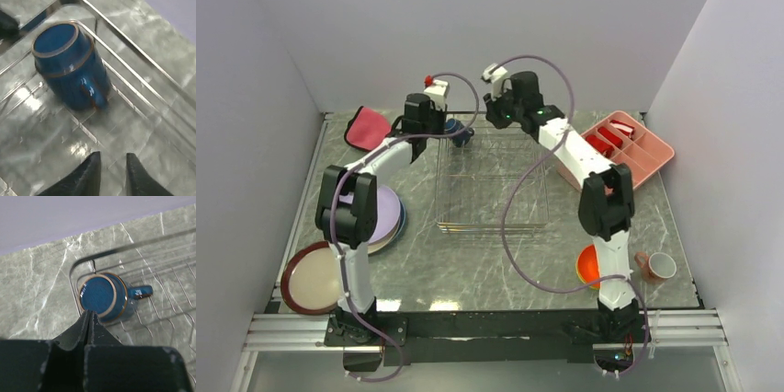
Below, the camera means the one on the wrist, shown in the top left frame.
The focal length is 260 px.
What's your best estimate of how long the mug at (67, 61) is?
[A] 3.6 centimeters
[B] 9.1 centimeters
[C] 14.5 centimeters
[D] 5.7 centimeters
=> B
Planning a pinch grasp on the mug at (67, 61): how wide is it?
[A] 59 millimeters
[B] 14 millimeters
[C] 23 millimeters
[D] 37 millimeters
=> A
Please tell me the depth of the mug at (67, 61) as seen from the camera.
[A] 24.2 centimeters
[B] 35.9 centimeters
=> A
